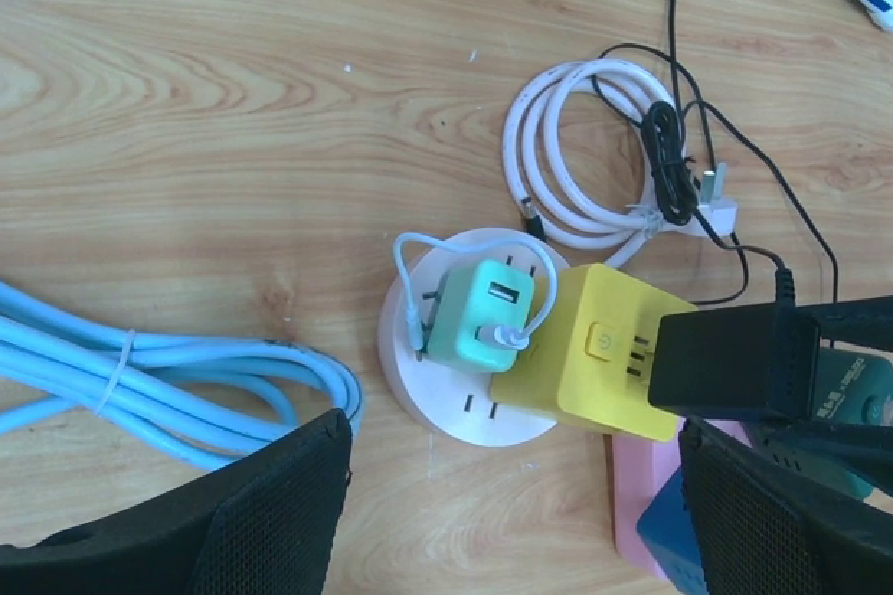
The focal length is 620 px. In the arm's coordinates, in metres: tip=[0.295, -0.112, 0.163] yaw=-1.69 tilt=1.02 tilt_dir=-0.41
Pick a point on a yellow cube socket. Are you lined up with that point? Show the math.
Yellow cube socket: at (576, 379)
Spot straight below the gripper: (374, 404)
Gap right in the image: about 0.056 m
Gap up in the image: about 0.012 m
Image right, in the arm's axes = (cos(yaw), sin(yaw)) = (cos(-1.69), sin(-1.69)) = (-0.119, -0.993)
Image up, in the arm's axes = (-sin(yaw), cos(yaw)) = (0.993, -0.119)
Move = gap right * image right + gap up * image up = 0.056 * (-0.119, -0.993) + 0.012 * (0.993, -0.119) = (0.005, -0.057) m
New position = tip + move = (0.295, -0.112) + (0.005, -0.057) = (0.300, -0.169) m
Length of the move = sqrt(0.005^2 + (-0.057)^2) = 0.057 m
Lined up (within 0.02 m)? 0.057 >= 0.02, so no
